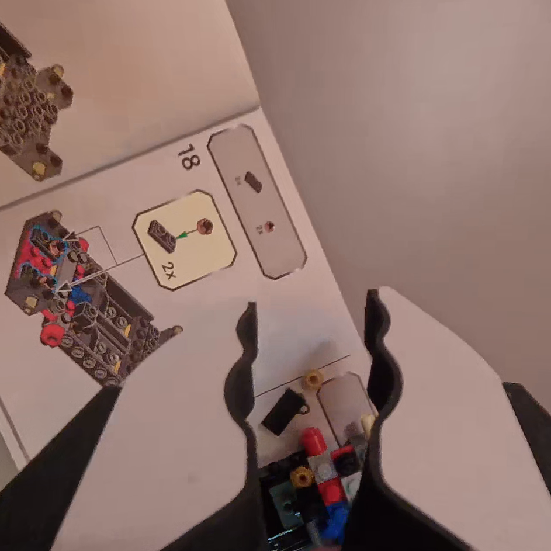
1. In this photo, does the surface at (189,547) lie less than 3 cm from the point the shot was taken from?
nope
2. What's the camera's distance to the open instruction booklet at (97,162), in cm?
17.2
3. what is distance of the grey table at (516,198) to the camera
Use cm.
17.6
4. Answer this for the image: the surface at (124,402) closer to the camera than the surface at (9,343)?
yep
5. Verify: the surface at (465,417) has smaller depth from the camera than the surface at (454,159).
yep
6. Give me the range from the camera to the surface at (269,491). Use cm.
15.6
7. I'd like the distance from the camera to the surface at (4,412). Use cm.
16.6
